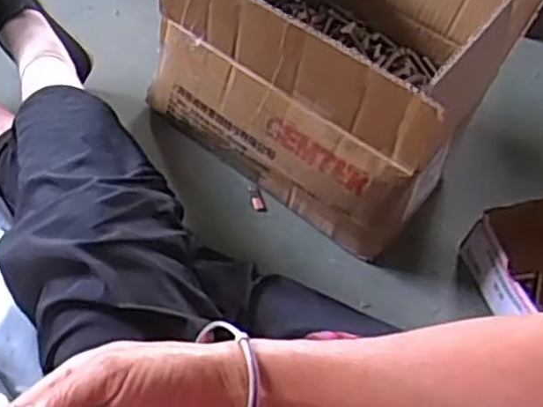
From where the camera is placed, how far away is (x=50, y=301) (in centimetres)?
45.7

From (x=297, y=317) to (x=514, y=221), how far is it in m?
0.396

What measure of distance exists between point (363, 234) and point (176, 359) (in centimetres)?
46.9

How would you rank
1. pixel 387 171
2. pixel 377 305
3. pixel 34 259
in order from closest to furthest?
pixel 34 259 < pixel 387 171 < pixel 377 305

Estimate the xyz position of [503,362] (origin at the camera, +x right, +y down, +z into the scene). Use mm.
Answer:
(111, 75, 377)

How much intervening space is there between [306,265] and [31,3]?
0.463 meters

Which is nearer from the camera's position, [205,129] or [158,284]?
[158,284]

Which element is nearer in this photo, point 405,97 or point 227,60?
point 405,97

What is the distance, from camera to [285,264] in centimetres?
82.9

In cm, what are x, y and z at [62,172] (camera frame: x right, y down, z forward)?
(-17.5, -2.5, 55.6)

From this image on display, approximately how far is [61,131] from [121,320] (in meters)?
0.250

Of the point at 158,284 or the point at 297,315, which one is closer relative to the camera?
the point at 158,284

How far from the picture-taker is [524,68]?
3.588 ft

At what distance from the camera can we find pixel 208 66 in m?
0.780

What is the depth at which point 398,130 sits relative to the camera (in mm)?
663

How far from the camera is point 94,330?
0.438 metres

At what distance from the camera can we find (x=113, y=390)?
1.172 feet

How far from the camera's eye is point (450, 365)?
383 mm

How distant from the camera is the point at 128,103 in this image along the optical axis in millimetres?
912

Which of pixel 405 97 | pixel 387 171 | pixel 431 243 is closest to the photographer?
pixel 405 97

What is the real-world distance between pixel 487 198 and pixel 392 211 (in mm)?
210

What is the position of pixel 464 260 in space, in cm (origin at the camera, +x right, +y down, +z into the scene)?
(21.9, 6.1, 86.9)

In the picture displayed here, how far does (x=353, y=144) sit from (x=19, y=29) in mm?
413
